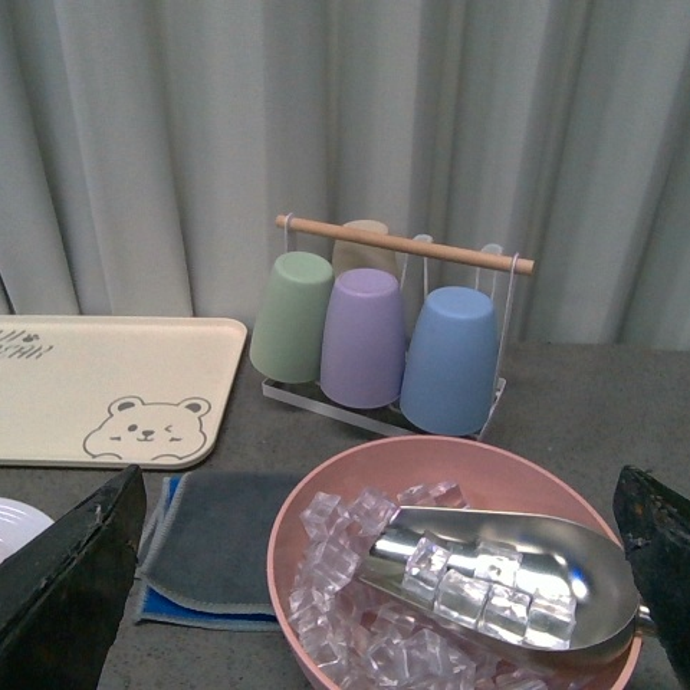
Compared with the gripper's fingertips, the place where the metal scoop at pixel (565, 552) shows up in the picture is lower.
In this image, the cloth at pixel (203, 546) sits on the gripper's left.
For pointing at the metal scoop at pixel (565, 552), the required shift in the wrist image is down.
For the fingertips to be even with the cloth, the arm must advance 8.7 inches.
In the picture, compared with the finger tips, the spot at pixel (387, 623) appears lower.
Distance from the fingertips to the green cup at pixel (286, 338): 16.6 inches.
